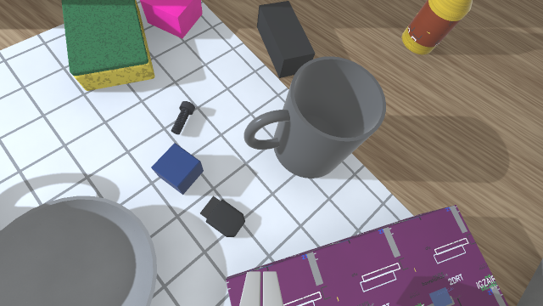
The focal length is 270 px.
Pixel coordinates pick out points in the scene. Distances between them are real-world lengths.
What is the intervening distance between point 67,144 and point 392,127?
1.190 ft

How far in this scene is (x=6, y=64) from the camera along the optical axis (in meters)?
0.300

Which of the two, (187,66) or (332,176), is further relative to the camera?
(187,66)

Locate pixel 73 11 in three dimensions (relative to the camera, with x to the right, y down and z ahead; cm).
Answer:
(-21.6, -15.4, 29.8)

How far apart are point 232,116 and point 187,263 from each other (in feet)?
0.523

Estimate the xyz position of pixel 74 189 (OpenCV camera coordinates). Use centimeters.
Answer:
(-18.9, 3.5, 26.1)

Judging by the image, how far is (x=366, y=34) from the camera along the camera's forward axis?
392 millimetres

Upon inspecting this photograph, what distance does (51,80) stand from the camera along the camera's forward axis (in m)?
0.300

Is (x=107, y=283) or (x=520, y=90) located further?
(x=520, y=90)

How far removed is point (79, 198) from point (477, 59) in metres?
0.527

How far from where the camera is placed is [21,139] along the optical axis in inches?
10.72

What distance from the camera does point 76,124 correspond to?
0.285 m

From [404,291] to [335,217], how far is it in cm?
9.1

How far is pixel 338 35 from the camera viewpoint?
38.4 centimetres

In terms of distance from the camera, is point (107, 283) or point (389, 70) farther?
point (389, 70)

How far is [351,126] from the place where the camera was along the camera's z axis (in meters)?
0.283

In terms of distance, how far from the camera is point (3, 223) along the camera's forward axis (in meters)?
0.243
